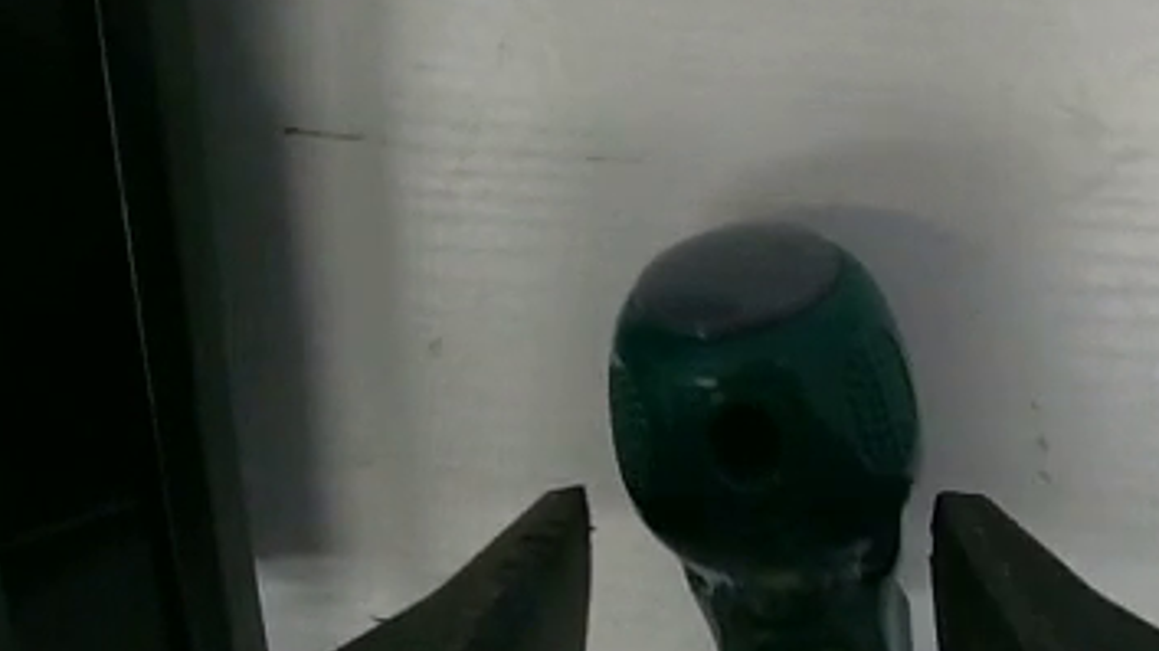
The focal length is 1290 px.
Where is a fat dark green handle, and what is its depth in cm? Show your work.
Position in the image: (761, 371)
Edge pixels: (629, 489), (916, 461)
Size in pixels = √((916 − 629)² + (489 − 461)²) = 288 px
Physical size ≈ 3.1 cm
Distance from the camera = focal length × physical size ÷ size in pixels = 1290 × 3.1 ÷ 288 = 13.9 cm
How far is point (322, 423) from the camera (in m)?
0.170
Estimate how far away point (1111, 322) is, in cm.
15.7
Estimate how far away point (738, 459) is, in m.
0.133
